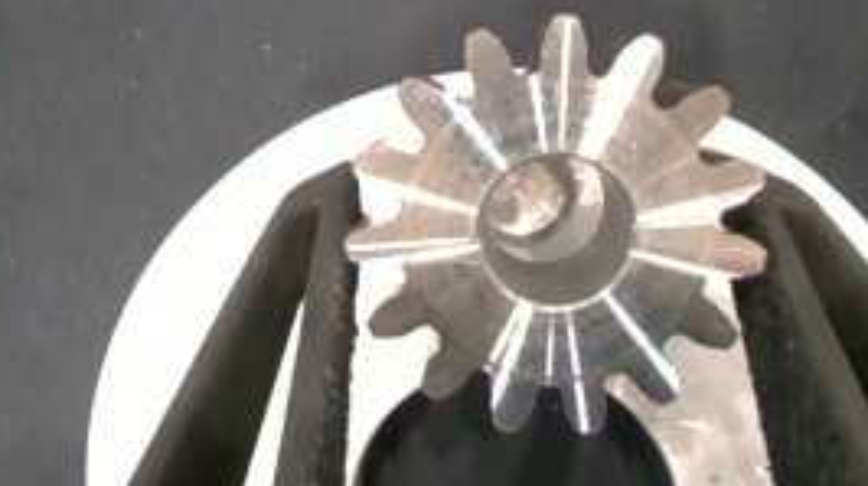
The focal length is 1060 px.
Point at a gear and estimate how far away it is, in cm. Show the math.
Location: (553, 233)
Edge pixels: (551, 385), (565, 16)
Apparent span = √((565 − 551)² + (385 − 16)²) = 369 px
Physical span ≈ 3.8 cm
Depth = focal length × physical span / apparent span = 1060 × 3.8 / 369 = 10.9 cm
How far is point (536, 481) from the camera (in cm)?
16.6
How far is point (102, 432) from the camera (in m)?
0.167
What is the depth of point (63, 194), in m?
0.172
